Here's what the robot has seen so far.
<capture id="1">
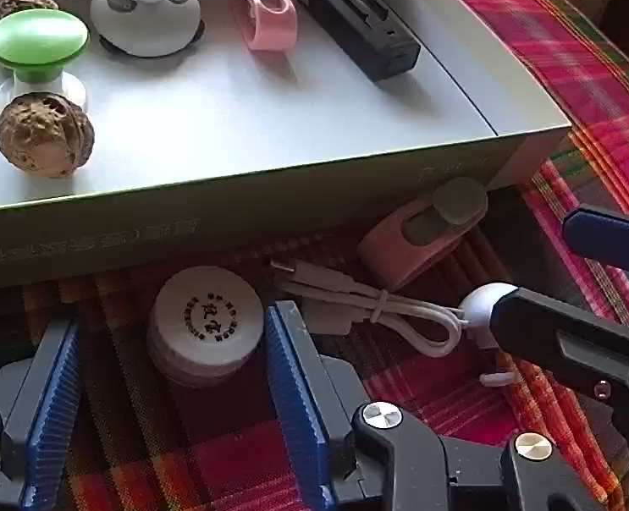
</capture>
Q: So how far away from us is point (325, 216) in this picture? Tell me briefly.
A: Around 160 mm.
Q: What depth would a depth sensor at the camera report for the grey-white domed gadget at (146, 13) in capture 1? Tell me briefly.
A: 177 mm.
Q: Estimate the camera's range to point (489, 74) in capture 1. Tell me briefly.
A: Around 226 mm.
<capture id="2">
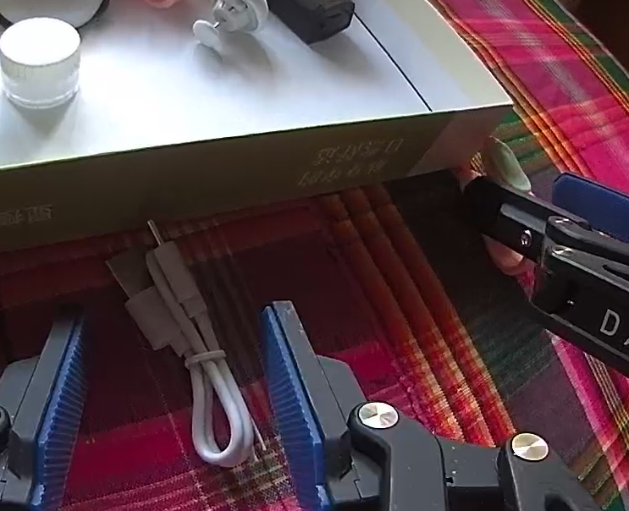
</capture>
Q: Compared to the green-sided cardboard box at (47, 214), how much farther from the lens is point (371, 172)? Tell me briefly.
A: Something like 56 mm.
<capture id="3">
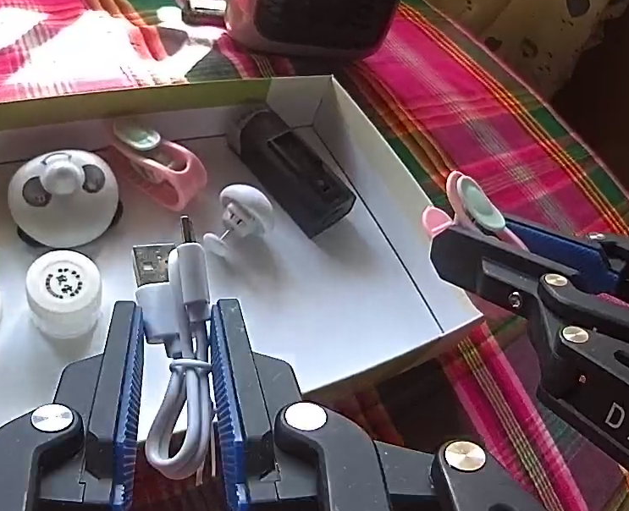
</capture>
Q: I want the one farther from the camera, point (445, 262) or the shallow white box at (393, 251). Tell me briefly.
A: The shallow white box at (393, 251) is farther.
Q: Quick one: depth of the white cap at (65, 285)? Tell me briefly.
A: I'd estimate 162 mm.
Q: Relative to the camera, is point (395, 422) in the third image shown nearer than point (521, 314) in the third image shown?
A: no
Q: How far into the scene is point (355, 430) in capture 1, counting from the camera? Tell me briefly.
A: About 84 mm.
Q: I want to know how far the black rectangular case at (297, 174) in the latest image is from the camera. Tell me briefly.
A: Maybe 230 mm.
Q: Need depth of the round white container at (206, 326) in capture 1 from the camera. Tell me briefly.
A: 119 mm or so.
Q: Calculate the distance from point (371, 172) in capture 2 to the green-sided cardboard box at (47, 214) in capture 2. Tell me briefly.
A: I get 101 mm.
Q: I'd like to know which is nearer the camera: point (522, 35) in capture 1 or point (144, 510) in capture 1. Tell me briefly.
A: Point (144, 510) in capture 1, I think.
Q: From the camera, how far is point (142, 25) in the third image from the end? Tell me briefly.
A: Roughly 177 mm from the viewpoint.
